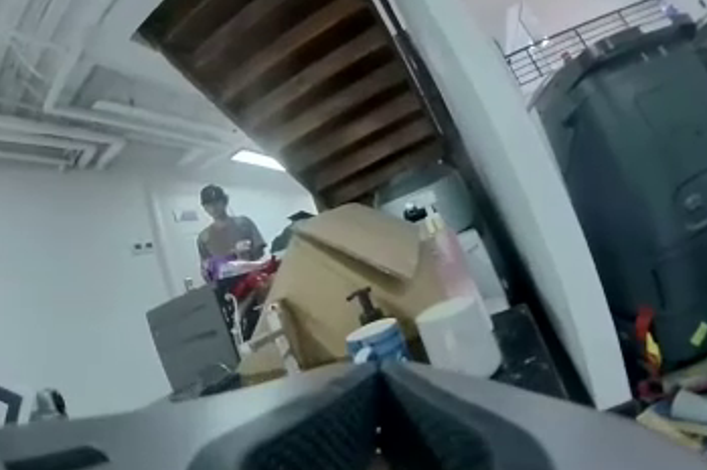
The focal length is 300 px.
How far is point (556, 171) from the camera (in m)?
0.687
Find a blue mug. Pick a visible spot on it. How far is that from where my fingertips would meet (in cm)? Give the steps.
Where the fingertips would meet: pixel (361, 349), depth: about 10.7 cm
Blue mug: pixel (373, 343), depth: about 36.7 cm
Forward = object depth - fingertip depth = 36.7 - 10.7 = 26.0 cm
Right of the fingertips: about -0.2 cm
Down from the fingertips: about 12.2 cm
Total distance = sqrt(forward^2 + right^2 + down^2) = sqrt(26.0^2 + (-0.2)^2 + 12.2^2) = 28.7 cm
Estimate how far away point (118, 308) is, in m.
1.846
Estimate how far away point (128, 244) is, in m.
2.120
